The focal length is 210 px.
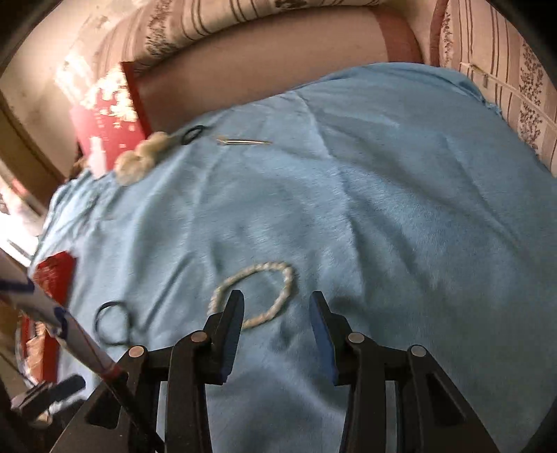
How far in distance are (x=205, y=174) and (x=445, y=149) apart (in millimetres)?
273

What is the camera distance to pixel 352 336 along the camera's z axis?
0.244 ft

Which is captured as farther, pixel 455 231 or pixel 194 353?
pixel 455 231

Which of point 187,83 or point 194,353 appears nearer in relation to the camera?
point 194,353

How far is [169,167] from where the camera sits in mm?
277

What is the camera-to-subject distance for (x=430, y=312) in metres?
0.099

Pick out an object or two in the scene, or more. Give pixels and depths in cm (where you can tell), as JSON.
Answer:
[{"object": "white bead bracelet", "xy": [256, 294]}, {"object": "thin metal hair clip", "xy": [243, 141], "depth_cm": 25.5}, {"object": "red box lid", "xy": [107, 122]}, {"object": "blue blanket", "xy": [383, 208], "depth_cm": 14.3}, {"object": "small black hair tie", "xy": [193, 134]}, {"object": "white scrunchie", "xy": [142, 156], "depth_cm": 29.2}]

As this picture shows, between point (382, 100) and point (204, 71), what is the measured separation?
1.171ft

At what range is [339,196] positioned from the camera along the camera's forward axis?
0.524ft

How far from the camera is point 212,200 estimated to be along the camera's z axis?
0.688 ft

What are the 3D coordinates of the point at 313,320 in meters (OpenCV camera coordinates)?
(0.020, 0.042, 0.106)

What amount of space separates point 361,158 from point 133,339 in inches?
10.54

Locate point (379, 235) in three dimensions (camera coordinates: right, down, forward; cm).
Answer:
(7.3, -0.4, 13.6)

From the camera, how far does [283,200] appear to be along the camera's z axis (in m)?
0.183

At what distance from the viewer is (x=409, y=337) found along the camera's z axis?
98 mm

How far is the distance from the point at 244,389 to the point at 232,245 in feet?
0.370

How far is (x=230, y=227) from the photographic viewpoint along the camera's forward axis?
0.185 meters

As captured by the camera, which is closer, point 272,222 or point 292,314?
point 292,314
